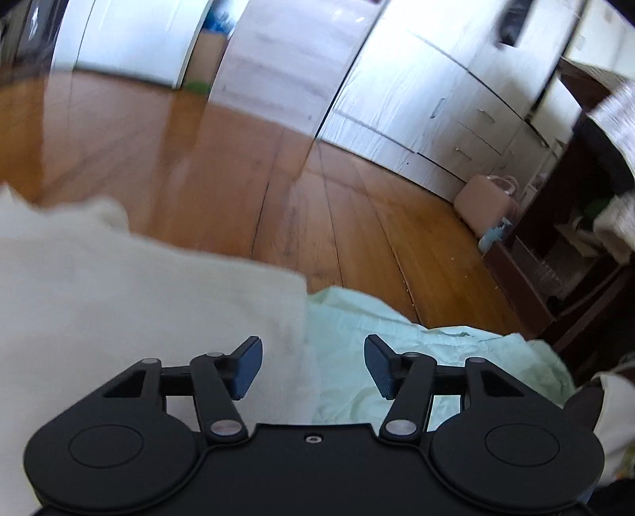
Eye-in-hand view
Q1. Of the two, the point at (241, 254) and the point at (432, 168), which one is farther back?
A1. point at (432, 168)

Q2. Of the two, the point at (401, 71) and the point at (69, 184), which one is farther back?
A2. point at (401, 71)

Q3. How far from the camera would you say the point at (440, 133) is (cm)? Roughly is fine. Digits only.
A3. 104

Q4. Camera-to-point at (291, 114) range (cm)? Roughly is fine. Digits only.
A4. 102

